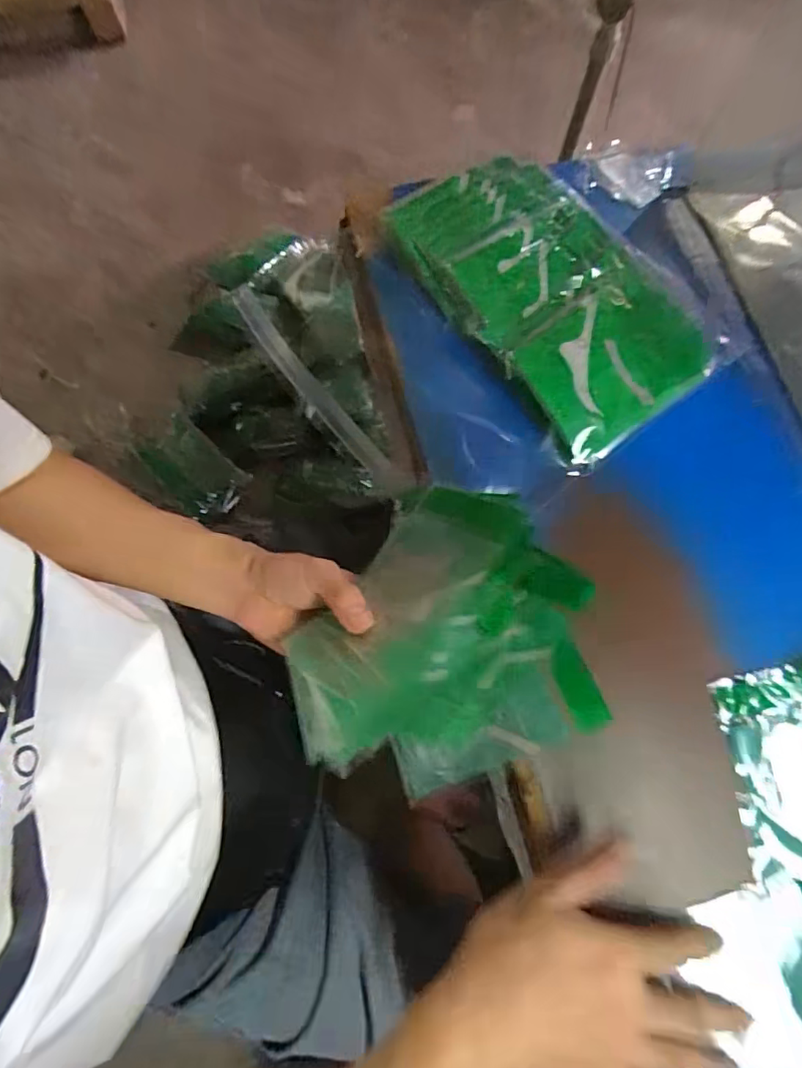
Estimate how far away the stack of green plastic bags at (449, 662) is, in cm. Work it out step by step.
Edges: (287, 667), (590, 669)
True size ≈ 19.5 cm
Size in the image = √((590 − 287)² + (669 − 667)²) = 303 px
Focal length ≈ 540 px
Distance = focal length × true size ÷ size in the image = 540 × 19.5 ÷ 303 = 34.8 cm
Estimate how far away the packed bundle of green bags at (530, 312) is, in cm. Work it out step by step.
Edges: (427, 183), (638, 428)
True size ≈ 27.0 cm
Size in the image = √((638 − 427)² + (428 − 183)²) = 323 px
Distance = focal length × true size ÷ size in the image = 540 × 27.0 ÷ 323 = 45.1 cm
